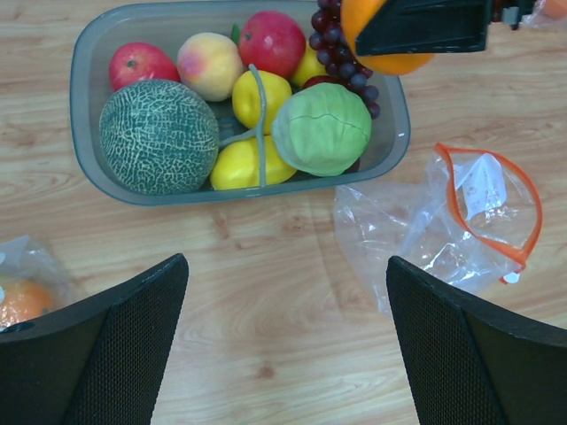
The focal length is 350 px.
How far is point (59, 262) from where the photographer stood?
1.227 ft

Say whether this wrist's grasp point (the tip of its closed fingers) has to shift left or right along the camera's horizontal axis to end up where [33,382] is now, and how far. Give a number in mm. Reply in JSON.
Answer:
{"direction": "left", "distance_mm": 43}

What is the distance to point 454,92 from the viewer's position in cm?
52.4

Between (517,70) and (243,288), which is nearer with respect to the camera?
(243,288)

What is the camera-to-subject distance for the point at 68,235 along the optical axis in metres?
0.385

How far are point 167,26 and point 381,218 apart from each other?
0.353m

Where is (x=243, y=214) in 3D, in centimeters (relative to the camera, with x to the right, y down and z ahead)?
(-5.6, -0.1, 42.0)

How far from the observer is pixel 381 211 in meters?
0.446

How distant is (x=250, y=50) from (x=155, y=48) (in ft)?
0.356

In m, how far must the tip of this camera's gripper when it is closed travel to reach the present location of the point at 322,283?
0.269

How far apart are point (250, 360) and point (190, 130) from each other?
0.247 meters

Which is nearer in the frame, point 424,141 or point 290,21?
point 290,21

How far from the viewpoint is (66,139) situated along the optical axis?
1.372ft

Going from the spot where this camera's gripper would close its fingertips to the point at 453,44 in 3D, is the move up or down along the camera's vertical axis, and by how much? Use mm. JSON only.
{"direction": "up", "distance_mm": 122}

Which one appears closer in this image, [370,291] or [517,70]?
[370,291]

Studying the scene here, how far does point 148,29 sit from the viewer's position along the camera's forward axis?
0.407 metres

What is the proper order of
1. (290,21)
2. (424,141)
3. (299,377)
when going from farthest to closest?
(424,141) > (290,21) > (299,377)

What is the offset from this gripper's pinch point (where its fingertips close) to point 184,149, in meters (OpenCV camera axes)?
(-0.096, -0.082, 0.172)

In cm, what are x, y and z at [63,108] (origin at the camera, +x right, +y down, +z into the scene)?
(-28.4, -13.4, 43.0)

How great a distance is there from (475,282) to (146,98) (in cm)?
36.7

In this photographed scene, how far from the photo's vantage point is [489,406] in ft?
0.238

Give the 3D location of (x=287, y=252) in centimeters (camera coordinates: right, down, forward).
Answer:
(-0.2, 4.5, 41.4)

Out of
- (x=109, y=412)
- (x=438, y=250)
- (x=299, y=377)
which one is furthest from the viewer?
(x=299, y=377)

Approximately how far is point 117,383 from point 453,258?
32.7 centimetres

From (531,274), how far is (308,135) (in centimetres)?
36.1

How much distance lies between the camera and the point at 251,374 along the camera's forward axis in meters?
0.368

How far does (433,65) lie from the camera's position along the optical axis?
1.754 ft
